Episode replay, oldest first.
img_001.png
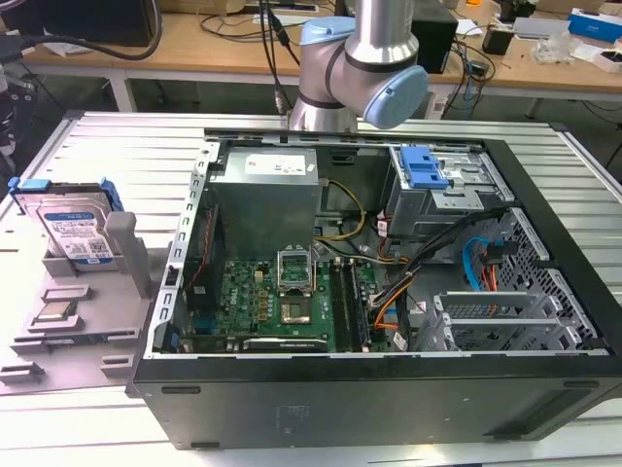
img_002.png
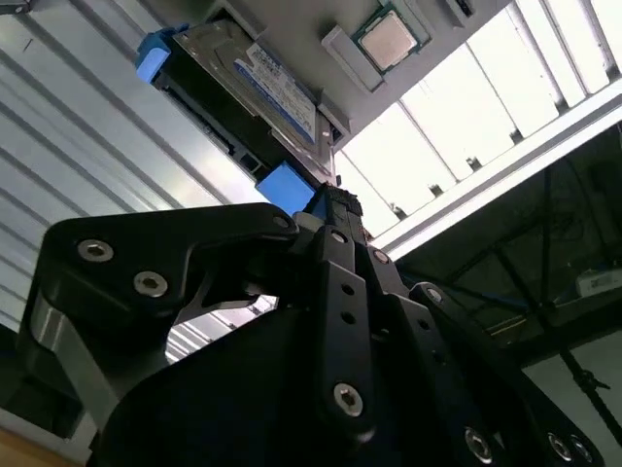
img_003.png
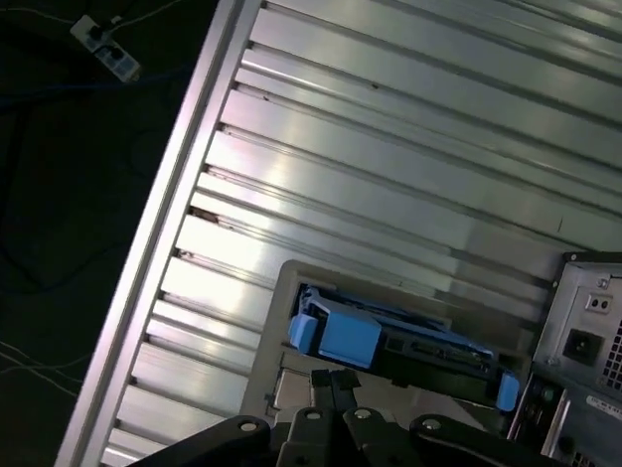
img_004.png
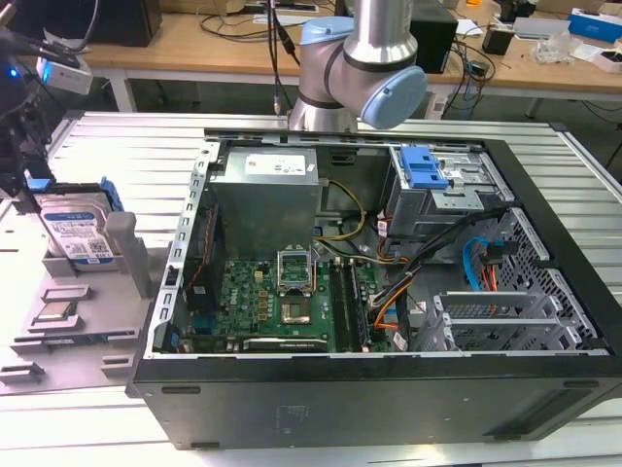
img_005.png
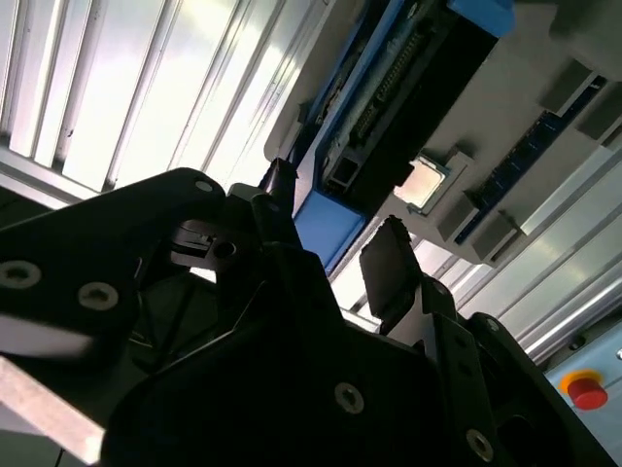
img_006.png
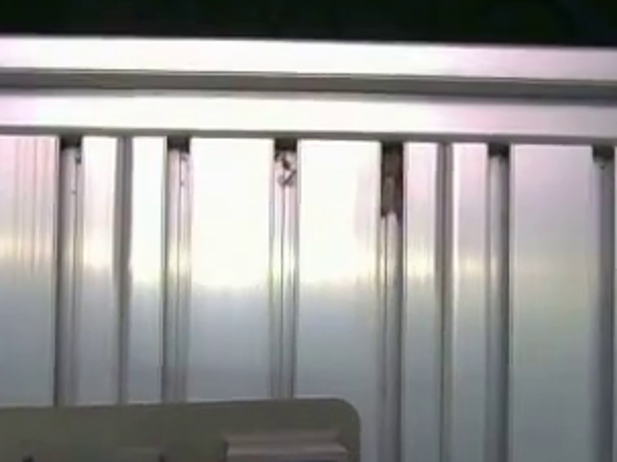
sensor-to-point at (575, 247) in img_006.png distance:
0.314m
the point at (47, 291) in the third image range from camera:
1.146m
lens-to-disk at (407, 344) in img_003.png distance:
0.196m
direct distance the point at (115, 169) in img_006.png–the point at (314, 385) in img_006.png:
0.109m
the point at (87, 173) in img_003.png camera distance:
1.162m
